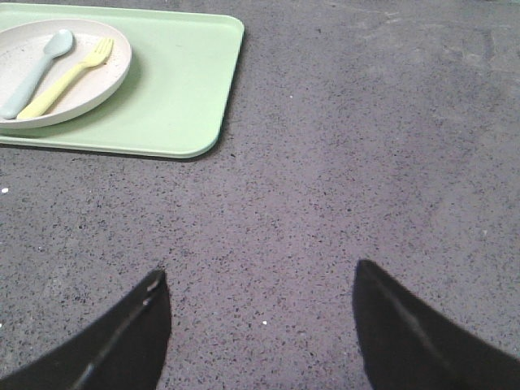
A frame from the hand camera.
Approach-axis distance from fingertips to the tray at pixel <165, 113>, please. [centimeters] approx. 33.6 centimeters
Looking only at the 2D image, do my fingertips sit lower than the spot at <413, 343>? no
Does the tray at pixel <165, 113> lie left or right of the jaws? left
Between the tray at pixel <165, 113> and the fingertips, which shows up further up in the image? the tray at pixel <165, 113>
